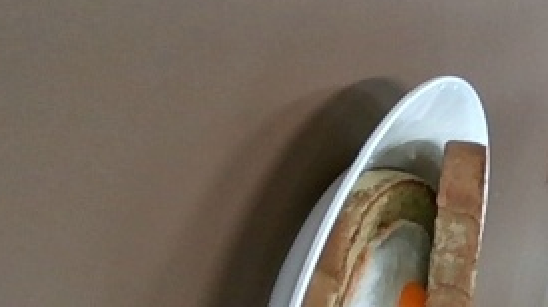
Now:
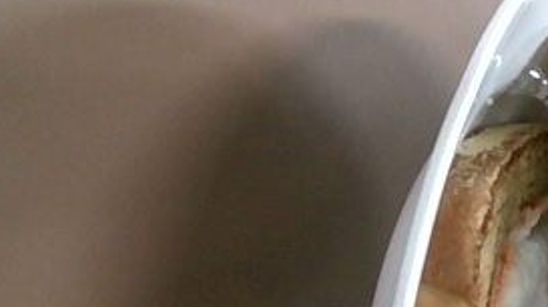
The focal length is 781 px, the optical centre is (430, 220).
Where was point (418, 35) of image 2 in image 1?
out of view
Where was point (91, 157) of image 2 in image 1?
out of view
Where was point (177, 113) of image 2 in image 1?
out of view
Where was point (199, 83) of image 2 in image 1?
out of view
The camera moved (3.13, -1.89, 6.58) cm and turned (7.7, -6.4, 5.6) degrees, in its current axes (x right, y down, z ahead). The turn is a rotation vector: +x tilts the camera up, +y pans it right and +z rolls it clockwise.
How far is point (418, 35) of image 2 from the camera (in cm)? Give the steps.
Match in image 1: out of view, so can't triangulate
Estimated depth ≈ 28.7 cm
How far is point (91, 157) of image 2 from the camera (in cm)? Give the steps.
Match in image 1: out of view, so can't triangulate
Estimated depth ≈ 16.2 cm
